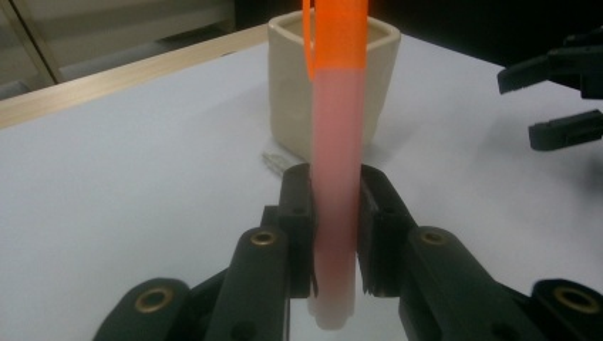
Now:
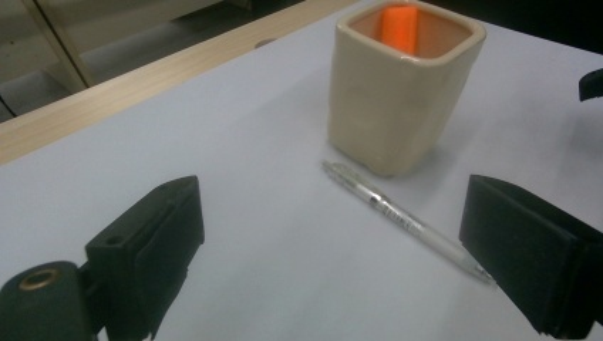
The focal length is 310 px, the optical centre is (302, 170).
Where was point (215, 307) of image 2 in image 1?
[139, 278]
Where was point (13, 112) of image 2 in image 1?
out of view
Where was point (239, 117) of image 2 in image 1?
[192, 114]
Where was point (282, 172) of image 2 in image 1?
[224, 162]
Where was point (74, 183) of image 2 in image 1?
[18, 167]
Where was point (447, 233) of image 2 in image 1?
hidden
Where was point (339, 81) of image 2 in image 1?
[273, 76]
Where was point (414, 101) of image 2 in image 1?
hidden
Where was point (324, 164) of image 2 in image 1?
[264, 155]
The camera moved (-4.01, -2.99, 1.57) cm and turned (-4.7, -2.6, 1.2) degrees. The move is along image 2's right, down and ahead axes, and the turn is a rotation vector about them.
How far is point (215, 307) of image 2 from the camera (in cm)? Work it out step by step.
Match in image 1: (139, 278)
Lens distortion: small
With the camera's turn undone = (139, 278) rotated by (4.7, 2.6, -1.2) degrees = (162, 251)
Disparity in y = 251 − 307 = -56 px
Pixels from centre = 251 − 170 = 81 px
Depth = (focal length × move down − pixels from centre × move ahead) ÷ disparity = (310 × (-2.99) − 81 × 1.57) ÷ (-56) = (-926.9 − 127.17) ÷ (-56) = -1054.07 ÷ (-56) = 18.8 cm
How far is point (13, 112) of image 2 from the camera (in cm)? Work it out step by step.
Match in image 1: out of view, so can't triangulate
Depth ≈ 130.3 cm
